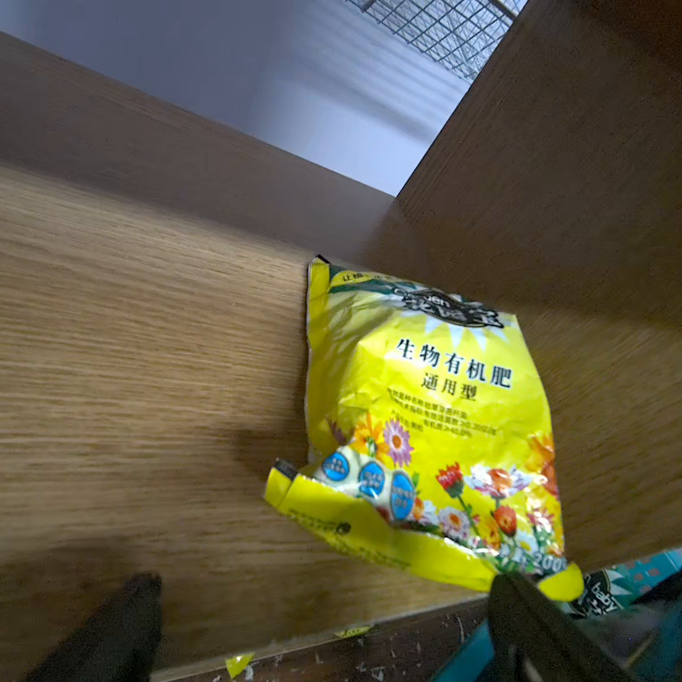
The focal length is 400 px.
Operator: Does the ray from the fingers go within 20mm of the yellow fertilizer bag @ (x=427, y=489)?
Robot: Nope.
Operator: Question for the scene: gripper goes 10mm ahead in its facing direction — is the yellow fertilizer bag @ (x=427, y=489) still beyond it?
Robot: Yep.
